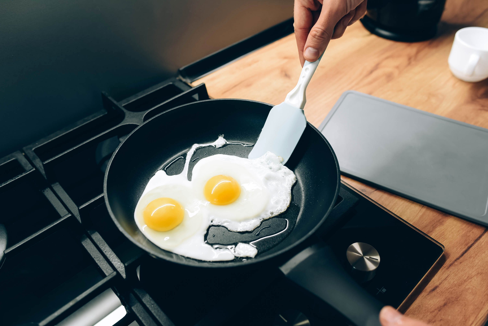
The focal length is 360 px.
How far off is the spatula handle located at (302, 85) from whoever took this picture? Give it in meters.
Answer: ~0.408 m
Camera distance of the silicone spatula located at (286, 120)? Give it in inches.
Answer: ~16.2 in
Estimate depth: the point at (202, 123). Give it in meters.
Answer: ~0.467 m
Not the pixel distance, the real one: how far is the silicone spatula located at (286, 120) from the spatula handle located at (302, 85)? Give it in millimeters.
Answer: ~43 mm
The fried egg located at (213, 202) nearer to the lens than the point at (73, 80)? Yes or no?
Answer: Yes
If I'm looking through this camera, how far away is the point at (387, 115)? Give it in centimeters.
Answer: ~48.7 cm
